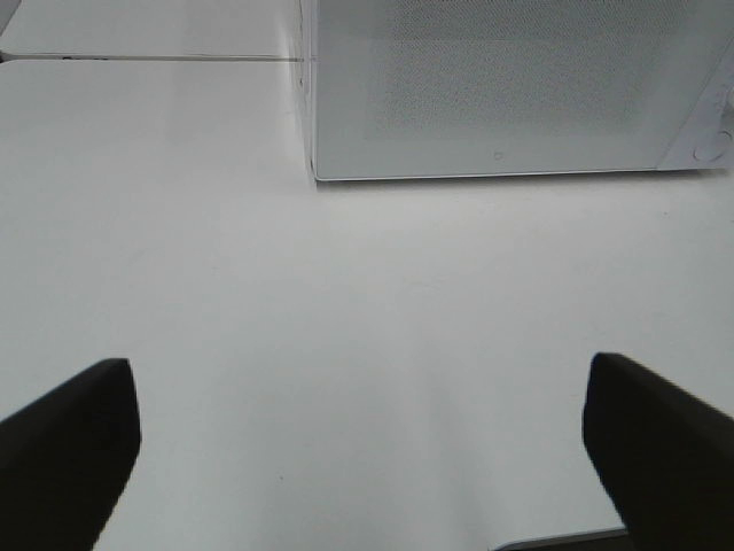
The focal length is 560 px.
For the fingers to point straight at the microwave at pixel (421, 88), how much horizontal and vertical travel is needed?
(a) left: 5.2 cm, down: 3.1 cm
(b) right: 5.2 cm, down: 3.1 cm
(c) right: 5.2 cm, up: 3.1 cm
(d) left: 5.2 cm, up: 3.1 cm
c

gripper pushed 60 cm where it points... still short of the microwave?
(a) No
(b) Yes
a

